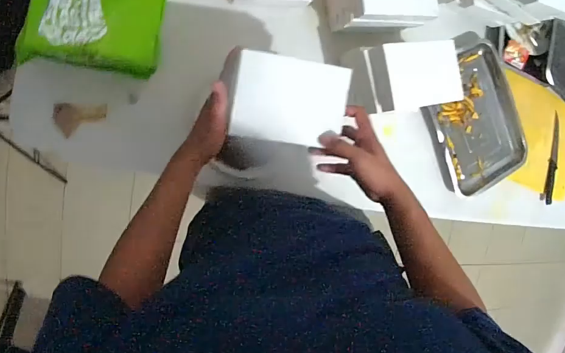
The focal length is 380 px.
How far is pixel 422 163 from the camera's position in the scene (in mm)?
813

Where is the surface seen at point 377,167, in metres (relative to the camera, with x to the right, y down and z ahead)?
(0.135, -0.012, 0.518)

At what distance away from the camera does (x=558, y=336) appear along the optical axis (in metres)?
2.120

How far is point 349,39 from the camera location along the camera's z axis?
2.460 ft

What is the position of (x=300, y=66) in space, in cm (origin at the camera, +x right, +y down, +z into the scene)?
(2.5, -15.4, 51.1)

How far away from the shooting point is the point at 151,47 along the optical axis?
623mm

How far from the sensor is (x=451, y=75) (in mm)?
677

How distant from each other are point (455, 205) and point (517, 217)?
25.0 centimetres

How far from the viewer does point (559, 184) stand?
939mm

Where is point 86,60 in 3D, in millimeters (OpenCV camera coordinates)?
(-346, -196, 570)

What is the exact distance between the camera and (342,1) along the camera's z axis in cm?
67.6

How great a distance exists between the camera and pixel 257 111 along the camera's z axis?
0.512 metres

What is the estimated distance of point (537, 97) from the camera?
0.882 m
